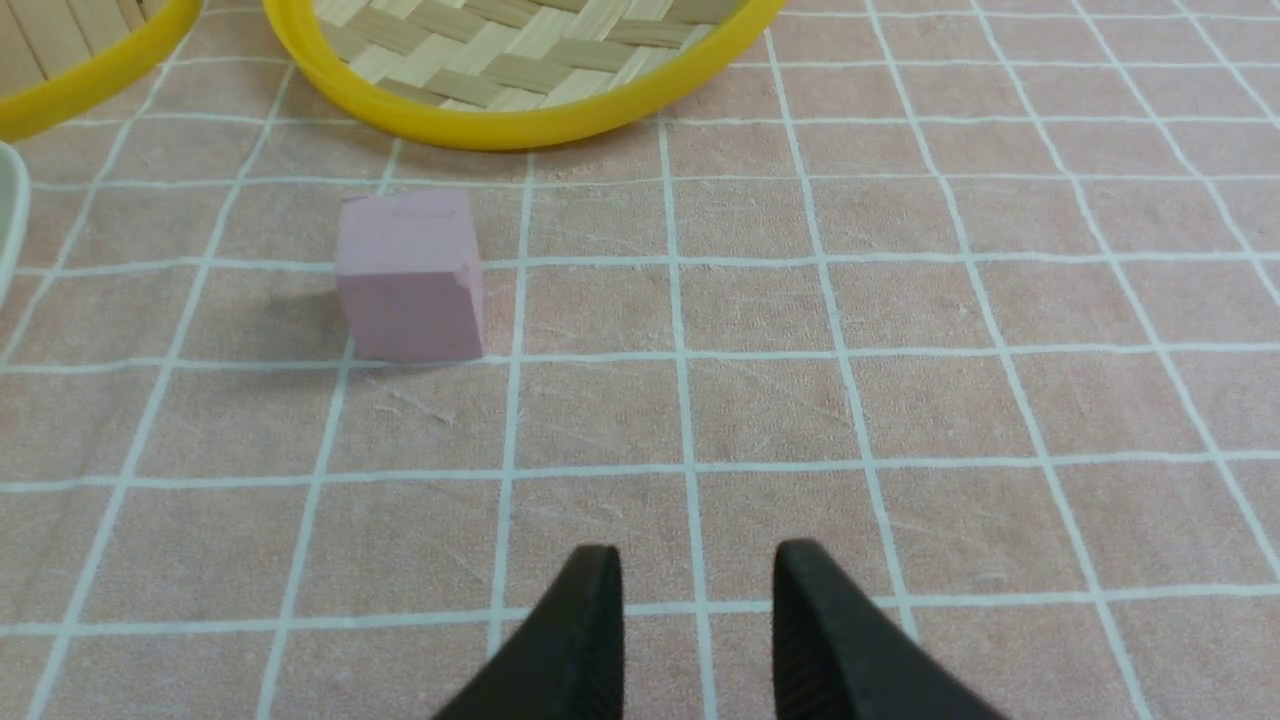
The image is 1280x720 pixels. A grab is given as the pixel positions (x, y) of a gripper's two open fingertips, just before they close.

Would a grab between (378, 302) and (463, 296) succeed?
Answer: No

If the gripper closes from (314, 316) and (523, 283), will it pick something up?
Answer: Yes

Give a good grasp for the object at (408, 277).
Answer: [[318, 308], [519, 291]]

